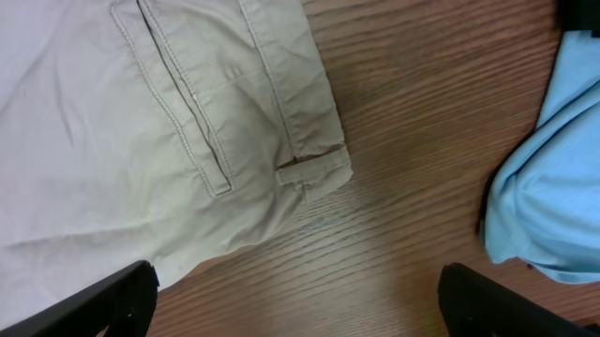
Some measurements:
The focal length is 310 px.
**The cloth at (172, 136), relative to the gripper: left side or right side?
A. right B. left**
B

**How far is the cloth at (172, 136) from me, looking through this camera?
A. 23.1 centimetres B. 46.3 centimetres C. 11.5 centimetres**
A

